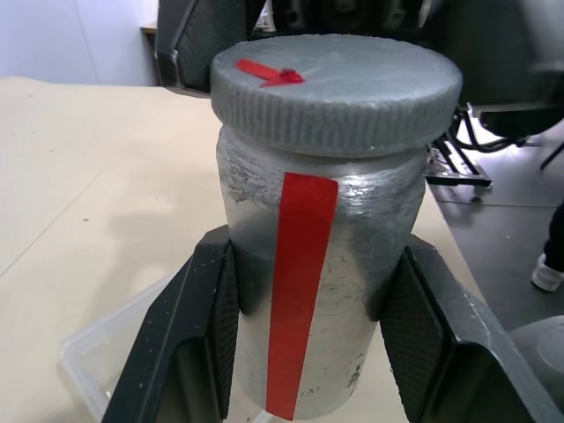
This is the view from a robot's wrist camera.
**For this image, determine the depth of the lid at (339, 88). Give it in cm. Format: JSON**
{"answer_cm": 5.5}

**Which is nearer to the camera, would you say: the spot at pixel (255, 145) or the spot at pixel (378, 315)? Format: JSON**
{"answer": "spot at pixel (255, 145)"}

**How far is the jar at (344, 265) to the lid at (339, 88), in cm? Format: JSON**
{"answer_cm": 3.3}

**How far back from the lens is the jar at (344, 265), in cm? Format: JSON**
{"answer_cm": 6.7}

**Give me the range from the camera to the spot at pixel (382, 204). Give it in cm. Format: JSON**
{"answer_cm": 6.2}

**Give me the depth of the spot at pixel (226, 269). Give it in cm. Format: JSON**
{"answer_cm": 7.4}

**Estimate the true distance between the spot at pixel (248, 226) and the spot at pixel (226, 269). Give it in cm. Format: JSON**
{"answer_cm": 1.2}

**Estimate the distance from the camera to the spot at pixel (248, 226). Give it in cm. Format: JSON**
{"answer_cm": 6.9}

